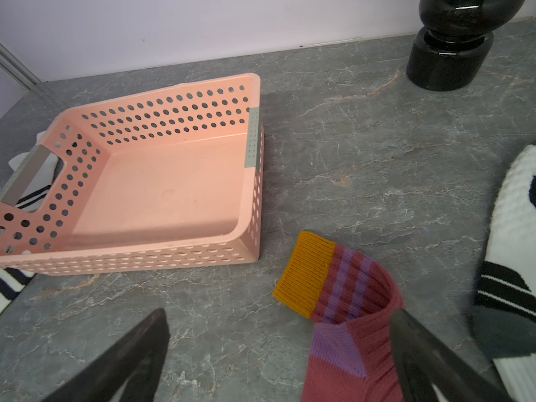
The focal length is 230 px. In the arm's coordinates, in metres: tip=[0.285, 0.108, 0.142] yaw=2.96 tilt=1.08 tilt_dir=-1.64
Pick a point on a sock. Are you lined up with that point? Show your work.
Sock: at (334, 285)
Spot straight below the gripper: (306, 344)
Offset right in the picture ≈ 0.031 m
Offset up in the picture ≈ 0.043 m
Picture right, in the arm's axes = (cos(yaw), sin(yaw)) = (cos(2.96), sin(2.96)) = (-0.984, 0.181)
Picture up, in the arm's axes = (-sin(yaw), cos(yaw)) = (-0.181, -0.984)
Move = offset right * picture right + offset up * picture up = 0.031 * (-0.984, 0.181) + 0.043 * (-0.181, -0.984) = (-0.038, -0.037) m
Target = tip + move = (0.285, 0.108) + (-0.038, -0.037) = (0.247, 0.071) m
Distance to move = sqrt((-0.038)^2 + (-0.037)^2) = 0.053 m
Lined up (within 0.02 m)? 0.053 >= 0.02, so no
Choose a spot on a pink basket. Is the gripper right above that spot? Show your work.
Pink basket: at (153, 201)
Spot straight below the gripper: (306, 344)
Offset right in the picture ≈ -0.201 m
Offset up in the picture ≈ 0.156 m
Picture right, in the arm's axes = (cos(yaw), sin(yaw)) = (cos(2.96), sin(2.96)) = (-0.984, 0.181)
Picture up, in the arm's axes = (-sin(yaw), cos(yaw)) = (-0.181, -0.984)
Move = offset right * picture right + offset up * picture up = -0.201 * (-0.984, 0.181) + 0.156 * (-0.181, -0.984) = (0.170, -0.190) m
Target = tip + move = (0.285, 0.108) + (0.170, -0.190) = (0.455, -0.082) m
Distance to move = sqrt(0.170^2 + (-0.190)^2) = 0.255 m
Lined up (within 0.02 m)? 0.255 >= 0.02, so no
